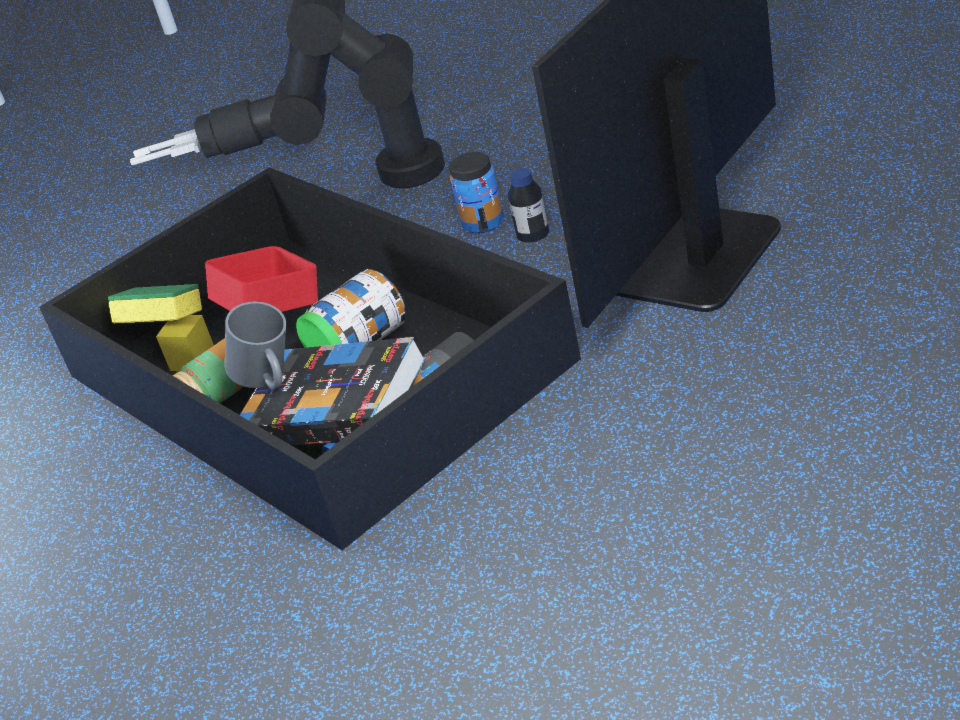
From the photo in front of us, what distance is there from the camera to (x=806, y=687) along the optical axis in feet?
4.262

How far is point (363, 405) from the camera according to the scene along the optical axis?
1.614 metres

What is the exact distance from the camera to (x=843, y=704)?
127.6 cm

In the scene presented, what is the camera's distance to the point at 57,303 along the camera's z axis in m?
1.895

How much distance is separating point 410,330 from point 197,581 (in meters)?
0.473

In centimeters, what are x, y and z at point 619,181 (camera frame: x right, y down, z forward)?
(16.4, -21.0, 166.6)

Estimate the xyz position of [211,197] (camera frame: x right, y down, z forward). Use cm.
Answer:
(-43.8, -26.5, 230.6)

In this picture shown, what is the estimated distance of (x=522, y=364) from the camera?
168.6cm

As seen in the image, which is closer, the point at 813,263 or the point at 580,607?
the point at 580,607

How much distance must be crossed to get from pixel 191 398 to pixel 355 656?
15.52 inches

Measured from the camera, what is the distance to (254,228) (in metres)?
2.085

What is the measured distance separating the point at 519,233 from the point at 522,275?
0.927 feet

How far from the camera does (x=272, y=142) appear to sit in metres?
2.422

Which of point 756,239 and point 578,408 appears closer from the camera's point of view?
point 578,408

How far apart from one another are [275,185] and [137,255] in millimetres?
236

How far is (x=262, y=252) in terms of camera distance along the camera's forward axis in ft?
6.175

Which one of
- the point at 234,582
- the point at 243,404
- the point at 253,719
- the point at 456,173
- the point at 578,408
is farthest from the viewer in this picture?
the point at 456,173
